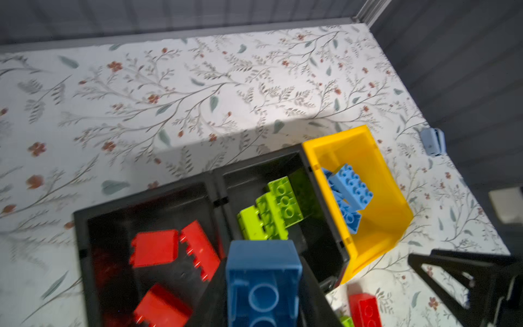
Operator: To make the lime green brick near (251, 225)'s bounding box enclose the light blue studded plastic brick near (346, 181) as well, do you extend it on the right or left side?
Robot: right
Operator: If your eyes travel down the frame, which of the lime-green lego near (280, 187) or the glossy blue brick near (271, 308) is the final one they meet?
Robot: the glossy blue brick
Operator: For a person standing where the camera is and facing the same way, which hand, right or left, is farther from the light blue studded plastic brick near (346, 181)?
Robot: left
